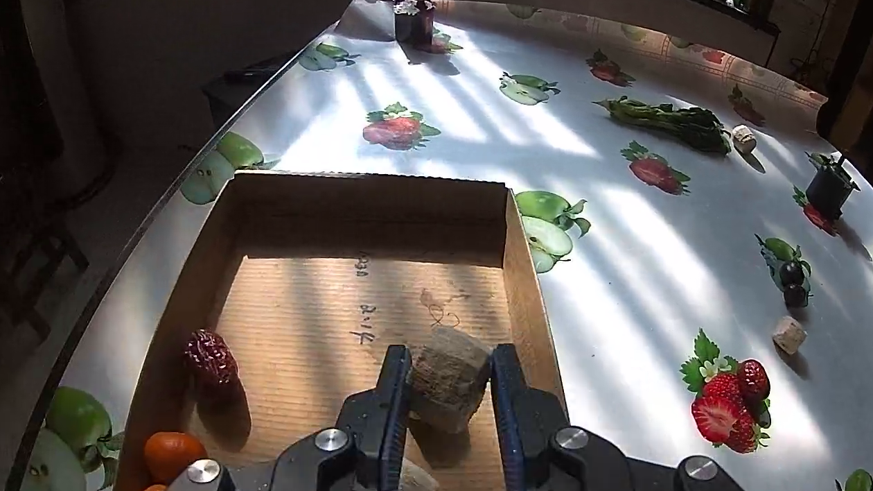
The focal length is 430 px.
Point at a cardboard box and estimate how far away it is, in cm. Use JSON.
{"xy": [524, 279], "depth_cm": 25.0}
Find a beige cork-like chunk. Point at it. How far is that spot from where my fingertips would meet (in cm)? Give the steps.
Where the fingertips would meet: pixel (451, 356), depth ≈ 13.1 cm
Beige cork-like chunk: pixel (449, 381), depth ≈ 11.0 cm
Forward = object depth − fingertip depth = 11.0 − 13.1 = -2.1 cm
Right of the fingertips ≈ 0.0 cm
Down from the fingertips ≈ 0.1 cm
Total distance = √(forward² + right² + down²) = √((-2.1)² + 0.0² + 0.1²) = 2.1 cm
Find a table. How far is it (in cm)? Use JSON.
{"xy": [628, 265], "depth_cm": 30.2}
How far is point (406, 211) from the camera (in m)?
0.298
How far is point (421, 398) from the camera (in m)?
0.113
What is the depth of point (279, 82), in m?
0.411
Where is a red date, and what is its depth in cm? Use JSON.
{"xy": [212, 358], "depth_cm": 19.2}
